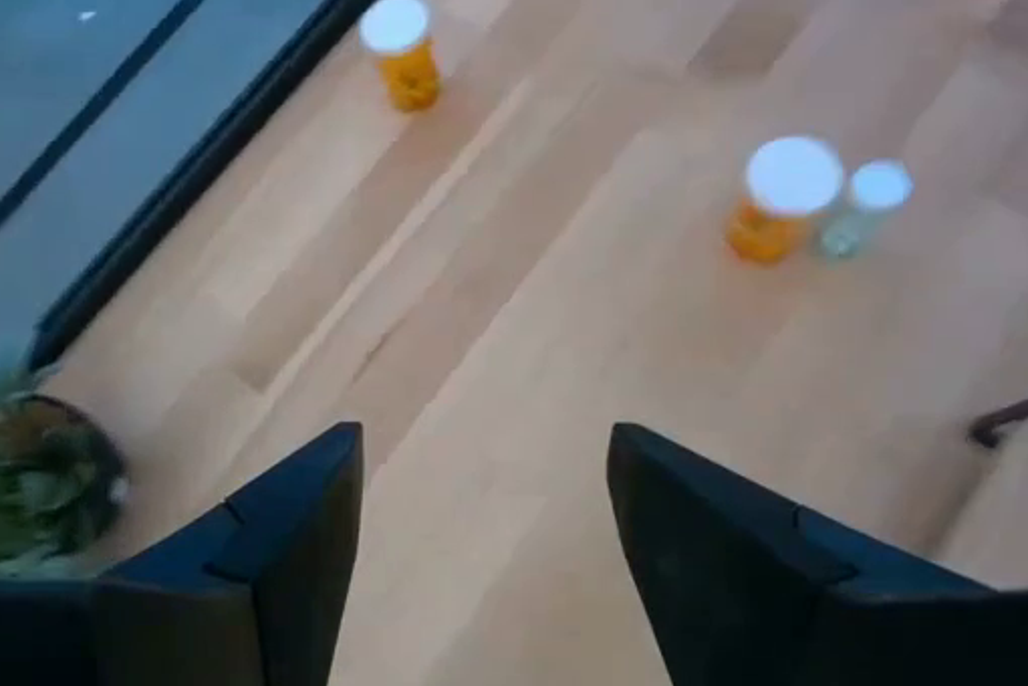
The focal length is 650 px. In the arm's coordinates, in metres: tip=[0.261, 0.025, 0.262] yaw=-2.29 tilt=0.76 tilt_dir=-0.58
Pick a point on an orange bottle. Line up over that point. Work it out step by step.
Orange bottle: pixel (793, 170)
Spot straight below the gripper: (511, 577)
Offset right in the picture ≈ 0.157 m
Offset up in the picture ≈ 0.192 m
Picture right, in the arm's axes = (cos(yaw), sin(yaw)) = (cos(-2.29), sin(-2.29)) = (-0.659, -0.752)
Picture up, in the arm's axes = (-sin(yaw), cos(yaw)) = (0.752, -0.659)
Move = offset right * picture right + offset up * picture up = 0.157 * (-0.659, -0.752) + 0.192 * (0.752, -0.659) = (0.041, -0.245) m
New position = tip + move = (0.261, 0.025) + (0.041, -0.245) = (0.302, -0.220) m
Distance to move = sqrt(0.041^2 + (-0.245)^2) = 0.248 m
Lined up before the move (within 0.02 m)? 0.248 >= 0.02, so no
